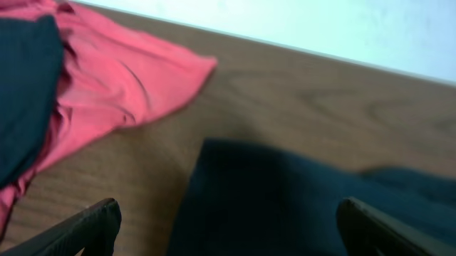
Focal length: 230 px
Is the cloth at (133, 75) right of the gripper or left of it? Left
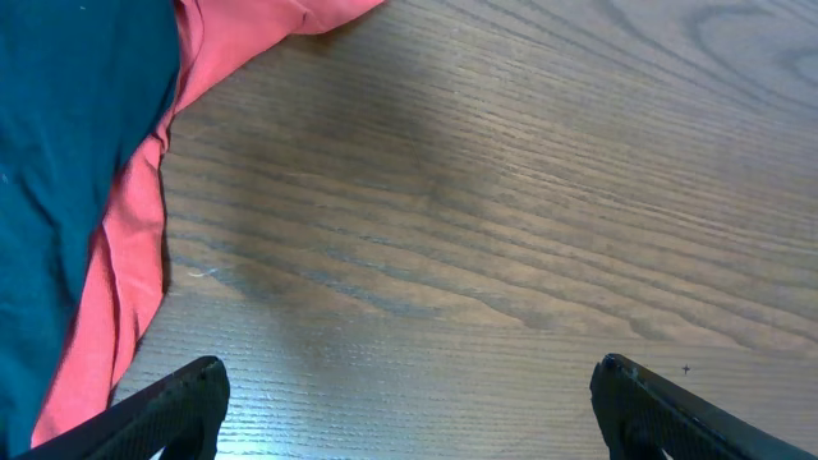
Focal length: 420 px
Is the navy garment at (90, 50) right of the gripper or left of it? Left
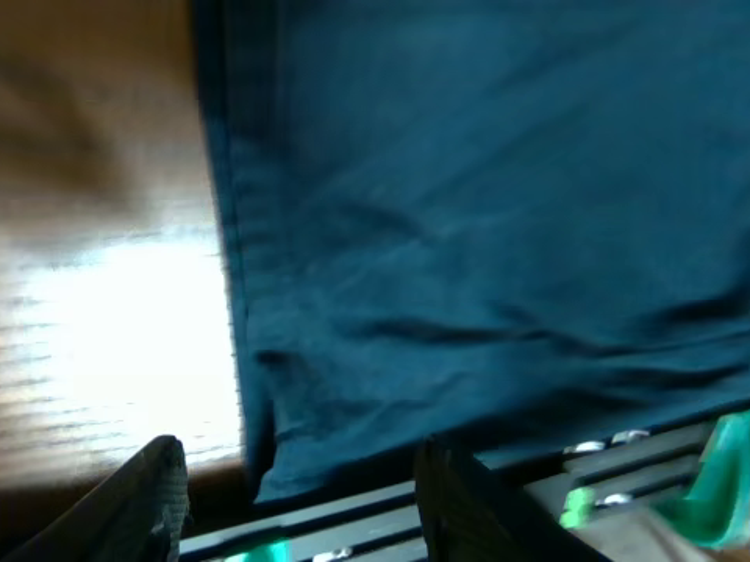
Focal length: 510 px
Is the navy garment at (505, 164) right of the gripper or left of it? Right
